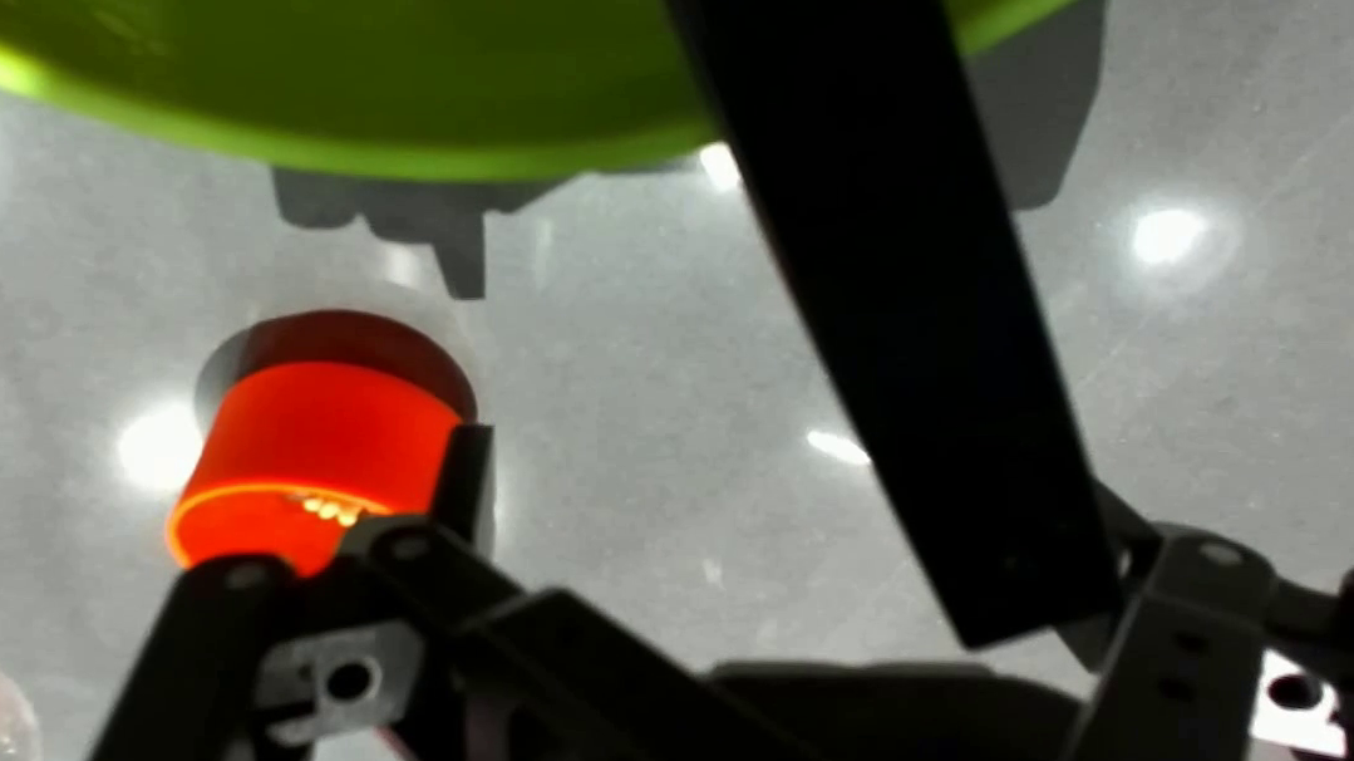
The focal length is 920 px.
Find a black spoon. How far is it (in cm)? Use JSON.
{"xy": [902, 293], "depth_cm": 8.1}
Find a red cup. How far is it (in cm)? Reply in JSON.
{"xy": [326, 442], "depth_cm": 17.7}
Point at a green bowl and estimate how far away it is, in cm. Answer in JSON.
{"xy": [338, 77], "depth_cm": 9.7}
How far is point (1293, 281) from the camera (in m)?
0.217
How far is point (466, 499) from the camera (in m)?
0.130
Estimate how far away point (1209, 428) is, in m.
0.244
